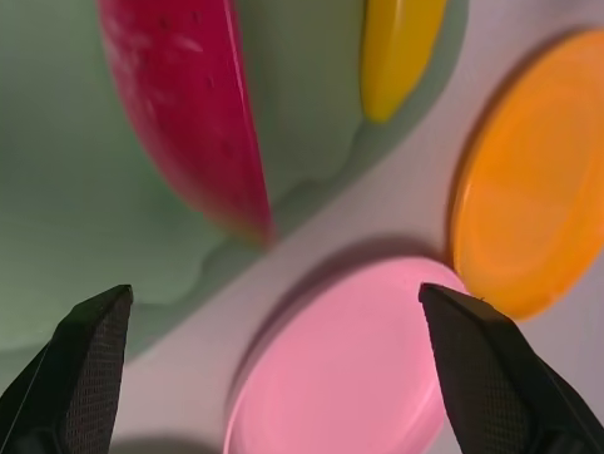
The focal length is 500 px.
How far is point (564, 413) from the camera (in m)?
0.077
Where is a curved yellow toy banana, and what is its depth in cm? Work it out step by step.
Position in the image: (406, 5)
Endpoints: (364, 42), (431, 48)
Size in the image = √((431 − 364)² + (48 − 42)²) = 67 px
Actual size ≈ 3.1 cm
Distance from the camera = focal length × actual size / size in the image = 500 × 3.1 / 67 = 23.1 cm
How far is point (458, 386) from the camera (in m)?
0.105
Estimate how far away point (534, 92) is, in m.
0.281
